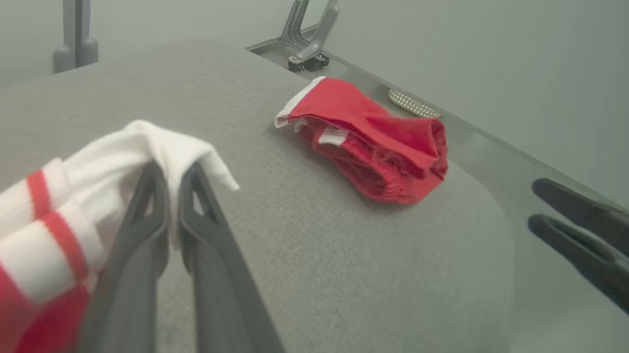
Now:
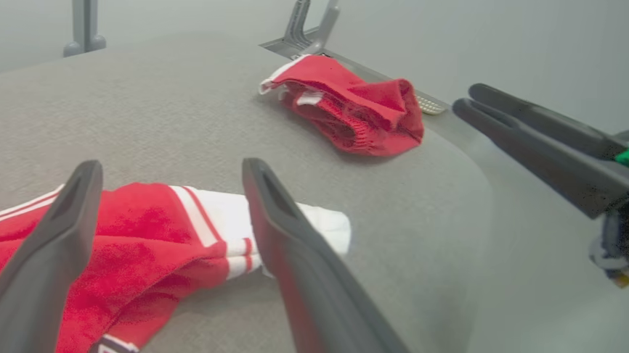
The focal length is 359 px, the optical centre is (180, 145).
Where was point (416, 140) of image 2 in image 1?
[440, 177]
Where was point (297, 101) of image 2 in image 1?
[318, 139]
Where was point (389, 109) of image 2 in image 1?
[421, 153]
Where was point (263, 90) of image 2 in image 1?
[279, 123]
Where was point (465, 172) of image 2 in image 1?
[490, 214]
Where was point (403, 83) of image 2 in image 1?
[434, 123]
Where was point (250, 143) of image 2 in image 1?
[268, 190]
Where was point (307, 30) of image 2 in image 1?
[304, 28]
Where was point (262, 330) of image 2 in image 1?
out of view
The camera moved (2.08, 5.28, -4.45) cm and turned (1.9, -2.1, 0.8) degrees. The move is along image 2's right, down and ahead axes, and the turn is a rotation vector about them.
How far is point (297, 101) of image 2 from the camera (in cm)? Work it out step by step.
Same point in image 1: (318, 139)
Lens distortion: small
Corrected for the turn = (318, 139) rotated by (-1.9, 2.1, -0.8) degrees = (333, 149)
Parallax in y = 149 - 101 = 48 px
Pixels from centre = 149 - 145 = 4 px
Depth = (focal length * move down - pixels from centre * move ahead) / parallax = (359 * 5.28 - 4 * (-4.45)) / 48 = (1895.52 - (-17.8)) / 48 = 1913.32 / 48 = 39.9 cm
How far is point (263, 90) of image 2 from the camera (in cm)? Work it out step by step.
Same point in image 1: (279, 123)
Lens distortion: small
Corrected for the turn = (279, 123) rotated by (-1.9, 2.1, -0.8) degrees = (293, 133)
Parallax in y = 133 - 90 = 43 px
Pixels from centre = 133 - 145 = -12 px
Depth = (focal length * move down - pixels from centre * move ahead) / parallax = (359 * 5.28 - (-12) * (-4.45)) / 43 = (1895.52 - 53.4) / 43 = 1842.12 / 43 = 42.8 cm
